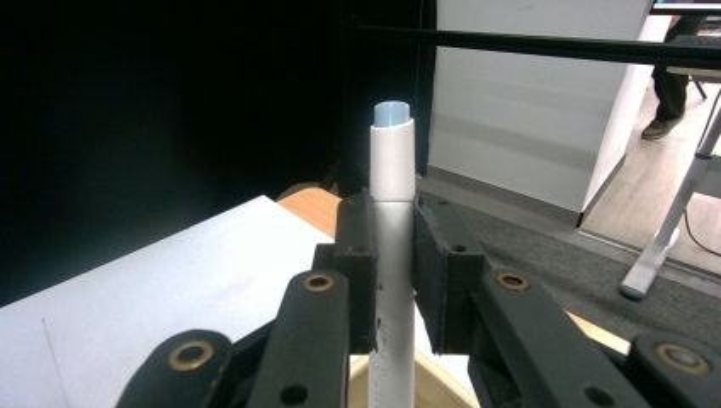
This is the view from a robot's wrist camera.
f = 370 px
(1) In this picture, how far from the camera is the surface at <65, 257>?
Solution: 0.643 m
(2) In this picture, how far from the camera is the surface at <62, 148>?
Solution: 0.595 m
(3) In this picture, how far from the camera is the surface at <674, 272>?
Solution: 1.285 m
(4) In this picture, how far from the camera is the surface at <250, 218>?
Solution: 0.529 m
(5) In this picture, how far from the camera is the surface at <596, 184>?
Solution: 1.538 m
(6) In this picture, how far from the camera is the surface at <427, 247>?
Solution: 0.085 m
